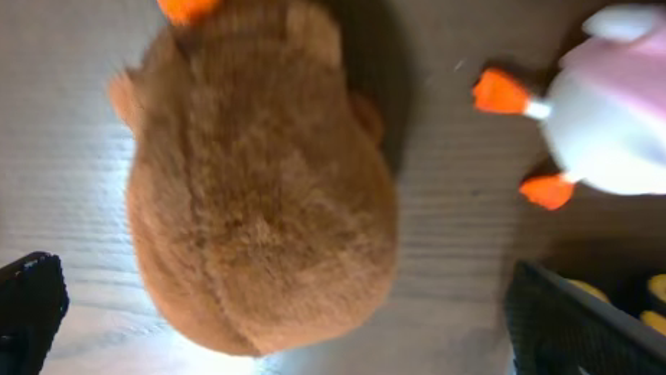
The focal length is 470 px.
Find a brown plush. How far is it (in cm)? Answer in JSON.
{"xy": [264, 208], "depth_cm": 11.5}
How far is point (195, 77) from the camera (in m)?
0.12
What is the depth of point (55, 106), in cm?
19.3
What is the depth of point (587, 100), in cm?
14.8
